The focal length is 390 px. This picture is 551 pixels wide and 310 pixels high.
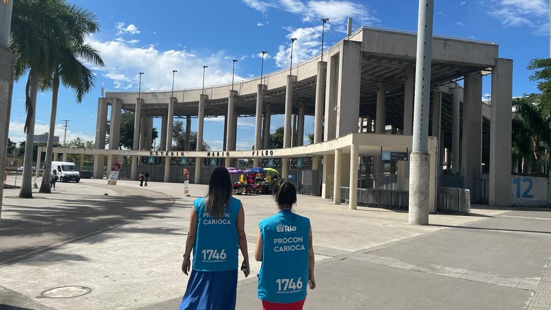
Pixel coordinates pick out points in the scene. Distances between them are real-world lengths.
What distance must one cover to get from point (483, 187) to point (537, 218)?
13.1 m

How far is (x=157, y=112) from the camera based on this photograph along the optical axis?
210 ft

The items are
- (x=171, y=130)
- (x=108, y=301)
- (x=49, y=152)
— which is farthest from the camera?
(x=171, y=130)

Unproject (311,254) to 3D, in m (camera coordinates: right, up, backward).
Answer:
(0.30, -0.84, -3.28)

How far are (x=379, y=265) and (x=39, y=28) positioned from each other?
62.2ft

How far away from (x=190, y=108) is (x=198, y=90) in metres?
6.17

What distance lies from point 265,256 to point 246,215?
13.9 meters

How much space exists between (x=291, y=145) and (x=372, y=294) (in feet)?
153

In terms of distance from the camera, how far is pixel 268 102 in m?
51.7

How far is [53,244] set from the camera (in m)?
9.06

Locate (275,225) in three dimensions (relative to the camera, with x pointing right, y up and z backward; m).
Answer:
(0.00, -0.55, -3.09)

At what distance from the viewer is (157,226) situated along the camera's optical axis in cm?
1241

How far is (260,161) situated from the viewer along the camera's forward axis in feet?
167

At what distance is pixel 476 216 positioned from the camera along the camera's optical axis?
20.1 meters

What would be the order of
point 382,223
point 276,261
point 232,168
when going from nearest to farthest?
1. point 276,261
2. point 382,223
3. point 232,168

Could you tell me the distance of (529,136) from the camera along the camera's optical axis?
3272 cm

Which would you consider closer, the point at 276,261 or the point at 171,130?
the point at 276,261

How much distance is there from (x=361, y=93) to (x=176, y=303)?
140ft

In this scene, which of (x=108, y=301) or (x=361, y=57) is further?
(x=361, y=57)

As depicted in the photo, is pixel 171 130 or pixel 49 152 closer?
pixel 49 152

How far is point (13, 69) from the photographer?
22.5ft

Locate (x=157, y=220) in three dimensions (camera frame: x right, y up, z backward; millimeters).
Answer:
(-4184, -2346, -13938)

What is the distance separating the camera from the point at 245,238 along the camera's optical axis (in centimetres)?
372
